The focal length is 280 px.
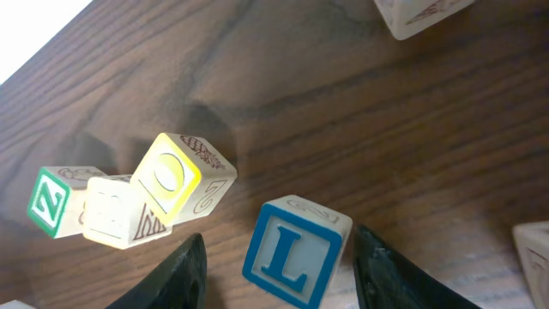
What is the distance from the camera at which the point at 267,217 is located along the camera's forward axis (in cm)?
9.7

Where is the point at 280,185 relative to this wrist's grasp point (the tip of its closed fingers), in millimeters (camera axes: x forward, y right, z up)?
(35, 4, 20)

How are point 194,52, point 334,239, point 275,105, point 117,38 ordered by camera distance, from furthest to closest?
point 117,38 → point 194,52 → point 275,105 → point 334,239

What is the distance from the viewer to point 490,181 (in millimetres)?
99

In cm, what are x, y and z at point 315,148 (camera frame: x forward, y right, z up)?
(12.4, 1.9, 0.2)

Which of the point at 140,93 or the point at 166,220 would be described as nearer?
the point at 166,220

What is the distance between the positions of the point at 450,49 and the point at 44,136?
10.01 inches

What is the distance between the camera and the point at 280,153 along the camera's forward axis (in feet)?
0.43

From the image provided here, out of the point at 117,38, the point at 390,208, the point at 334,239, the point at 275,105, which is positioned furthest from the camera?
the point at 117,38

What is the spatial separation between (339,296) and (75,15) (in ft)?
0.79

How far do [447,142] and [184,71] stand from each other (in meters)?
0.13

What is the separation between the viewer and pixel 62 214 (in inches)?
5.61

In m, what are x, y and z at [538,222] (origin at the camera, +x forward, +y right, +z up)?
(0.093, 0.089, -0.023)

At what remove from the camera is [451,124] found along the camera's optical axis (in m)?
0.10

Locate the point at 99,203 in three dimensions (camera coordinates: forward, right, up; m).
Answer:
(0.131, -0.082, -0.024)

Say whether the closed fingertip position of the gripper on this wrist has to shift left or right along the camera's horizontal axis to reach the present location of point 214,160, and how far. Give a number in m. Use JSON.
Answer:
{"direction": "left", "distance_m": 0.027}

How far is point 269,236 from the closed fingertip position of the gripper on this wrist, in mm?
6

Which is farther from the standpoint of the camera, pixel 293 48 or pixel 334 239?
pixel 293 48

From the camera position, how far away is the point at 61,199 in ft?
0.47

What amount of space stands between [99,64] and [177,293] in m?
0.17

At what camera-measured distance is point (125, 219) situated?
0.12 meters

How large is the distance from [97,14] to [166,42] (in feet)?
0.22

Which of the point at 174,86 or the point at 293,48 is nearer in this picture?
the point at 293,48

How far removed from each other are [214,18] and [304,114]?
75 millimetres

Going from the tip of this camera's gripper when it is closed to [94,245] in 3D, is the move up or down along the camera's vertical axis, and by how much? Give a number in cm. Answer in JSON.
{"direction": "down", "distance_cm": 2.3}

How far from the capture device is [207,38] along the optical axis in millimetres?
150

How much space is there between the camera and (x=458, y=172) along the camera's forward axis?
4.06 inches
